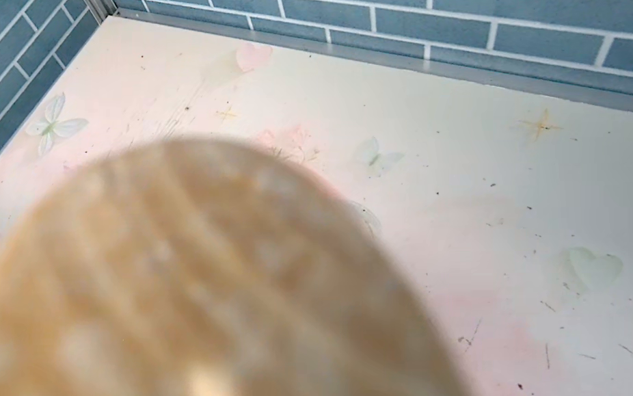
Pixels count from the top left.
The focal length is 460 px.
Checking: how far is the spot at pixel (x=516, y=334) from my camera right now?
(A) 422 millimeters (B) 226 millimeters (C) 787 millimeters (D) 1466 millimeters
(A)
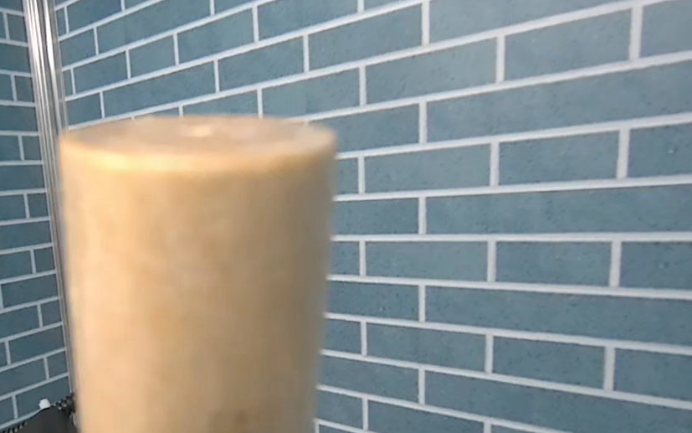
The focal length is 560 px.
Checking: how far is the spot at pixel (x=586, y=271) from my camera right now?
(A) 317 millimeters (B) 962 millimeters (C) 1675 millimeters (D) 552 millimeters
(D)
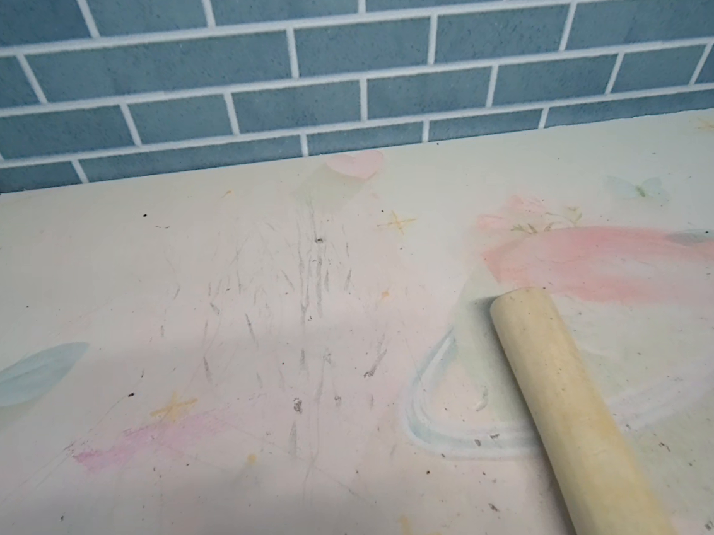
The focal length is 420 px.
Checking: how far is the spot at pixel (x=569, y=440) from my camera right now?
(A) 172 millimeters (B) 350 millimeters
(A)
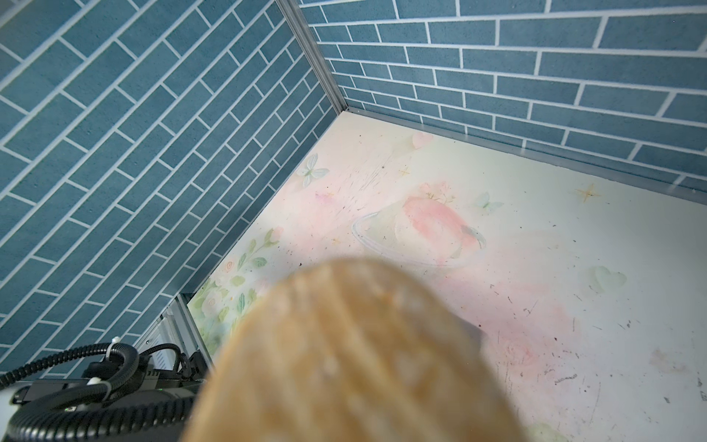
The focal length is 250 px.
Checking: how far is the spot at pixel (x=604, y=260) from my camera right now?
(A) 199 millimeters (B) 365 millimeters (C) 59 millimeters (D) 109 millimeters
(B)
